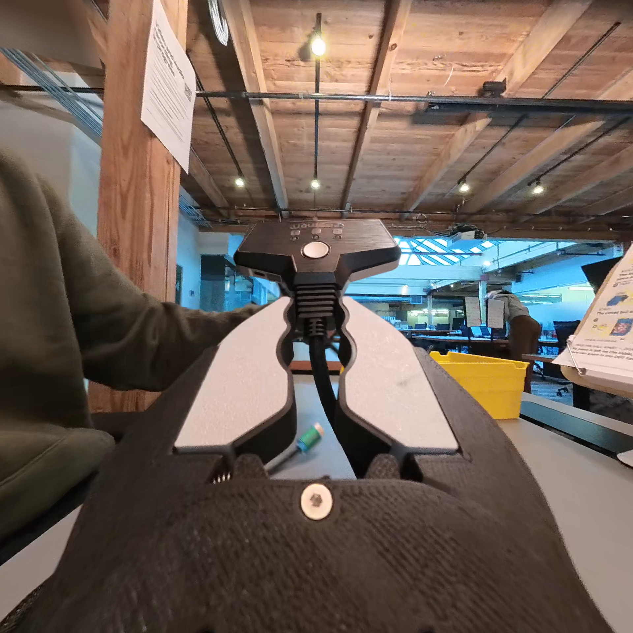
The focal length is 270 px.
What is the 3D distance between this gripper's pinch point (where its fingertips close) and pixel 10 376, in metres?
0.307

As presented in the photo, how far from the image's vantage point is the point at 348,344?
0.321 ft

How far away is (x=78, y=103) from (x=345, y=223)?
12.212 feet

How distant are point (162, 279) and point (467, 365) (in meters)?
0.934

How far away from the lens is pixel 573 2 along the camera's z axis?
6.314ft

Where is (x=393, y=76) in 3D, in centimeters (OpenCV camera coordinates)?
(78.5, -243.3, 269.8)

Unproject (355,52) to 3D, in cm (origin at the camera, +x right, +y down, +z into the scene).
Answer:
(36.7, -247.9, 249.8)

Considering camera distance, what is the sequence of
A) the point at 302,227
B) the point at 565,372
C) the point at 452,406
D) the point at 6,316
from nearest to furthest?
the point at 452,406 < the point at 302,227 < the point at 6,316 < the point at 565,372

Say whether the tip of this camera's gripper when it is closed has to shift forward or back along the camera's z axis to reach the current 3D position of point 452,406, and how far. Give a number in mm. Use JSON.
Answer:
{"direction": "back", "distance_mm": 72}

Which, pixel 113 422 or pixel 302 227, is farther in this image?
pixel 113 422

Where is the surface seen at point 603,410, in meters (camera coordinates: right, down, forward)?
(2.183, 0.714, 2.022)

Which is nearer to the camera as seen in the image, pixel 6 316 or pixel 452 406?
pixel 452 406

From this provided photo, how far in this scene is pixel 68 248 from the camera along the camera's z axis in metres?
0.322

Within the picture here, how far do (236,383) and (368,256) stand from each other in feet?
0.334

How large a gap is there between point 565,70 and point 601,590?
13.917ft

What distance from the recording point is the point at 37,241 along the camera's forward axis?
10.83 inches

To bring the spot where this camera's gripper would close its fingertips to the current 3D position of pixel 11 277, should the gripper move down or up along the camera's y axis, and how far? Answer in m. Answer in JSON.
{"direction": "up", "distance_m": 0.029}

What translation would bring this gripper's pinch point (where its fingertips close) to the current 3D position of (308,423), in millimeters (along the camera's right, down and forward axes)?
(-13, 182, 288)

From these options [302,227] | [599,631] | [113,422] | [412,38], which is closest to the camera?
[599,631]

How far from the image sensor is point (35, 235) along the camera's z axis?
0.274 meters

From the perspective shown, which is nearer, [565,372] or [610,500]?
[610,500]

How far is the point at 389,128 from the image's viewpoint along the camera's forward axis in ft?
11.182

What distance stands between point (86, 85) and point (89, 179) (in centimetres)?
84.6

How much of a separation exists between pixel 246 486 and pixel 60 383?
35.8cm

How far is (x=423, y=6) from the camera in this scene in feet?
6.995

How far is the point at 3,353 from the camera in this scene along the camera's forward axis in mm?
239

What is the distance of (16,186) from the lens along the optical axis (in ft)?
0.870
